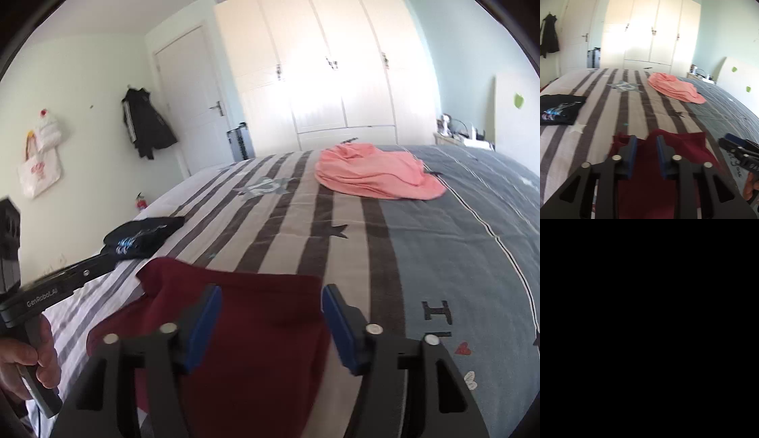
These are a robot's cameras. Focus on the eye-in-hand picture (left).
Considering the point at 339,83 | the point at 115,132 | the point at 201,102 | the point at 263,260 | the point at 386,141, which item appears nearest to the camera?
the point at 263,260

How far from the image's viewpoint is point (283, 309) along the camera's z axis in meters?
0.198

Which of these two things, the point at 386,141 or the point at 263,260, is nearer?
the point at 263,260

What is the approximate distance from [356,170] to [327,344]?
1.446ft

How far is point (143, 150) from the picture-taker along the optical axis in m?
1.854

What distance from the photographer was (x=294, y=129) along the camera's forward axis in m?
1.493

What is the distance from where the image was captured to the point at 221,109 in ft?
6.637

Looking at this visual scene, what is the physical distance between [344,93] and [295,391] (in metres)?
1.683

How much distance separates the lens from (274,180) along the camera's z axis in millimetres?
686

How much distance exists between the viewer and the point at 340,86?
1194mm

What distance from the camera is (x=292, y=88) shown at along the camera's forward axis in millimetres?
1298

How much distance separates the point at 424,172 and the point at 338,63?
1.221m

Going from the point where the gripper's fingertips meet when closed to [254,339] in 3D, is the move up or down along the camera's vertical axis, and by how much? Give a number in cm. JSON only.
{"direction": "down", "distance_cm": 6.5}

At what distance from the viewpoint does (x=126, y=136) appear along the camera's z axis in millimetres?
1700

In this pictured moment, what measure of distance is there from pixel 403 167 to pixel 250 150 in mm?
1557

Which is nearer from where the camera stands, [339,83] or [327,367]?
[327,367]

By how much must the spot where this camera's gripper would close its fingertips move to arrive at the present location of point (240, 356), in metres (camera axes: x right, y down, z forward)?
(-0.029, 0.078, 0.042)

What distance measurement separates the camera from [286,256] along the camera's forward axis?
33.1 cm

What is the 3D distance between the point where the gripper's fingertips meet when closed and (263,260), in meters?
0.208

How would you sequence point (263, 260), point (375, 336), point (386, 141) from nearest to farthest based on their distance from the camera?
point (375, 336)
point (263, 260)
point (386, 141)

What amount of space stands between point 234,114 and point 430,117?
1958 millimetres

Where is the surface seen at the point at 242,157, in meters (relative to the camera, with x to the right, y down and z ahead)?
(-0.260, -0.719, 1.856)

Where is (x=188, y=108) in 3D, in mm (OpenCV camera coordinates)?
(-1016, -1558, 2087)

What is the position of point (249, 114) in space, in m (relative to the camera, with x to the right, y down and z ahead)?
(-0.172, -0.981, 1.502)

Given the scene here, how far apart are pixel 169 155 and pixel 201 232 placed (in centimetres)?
242.9

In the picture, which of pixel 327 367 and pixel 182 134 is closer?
pixel 327 367

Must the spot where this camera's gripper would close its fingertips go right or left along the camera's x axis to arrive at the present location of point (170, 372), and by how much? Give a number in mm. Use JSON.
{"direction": "left", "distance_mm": 31}
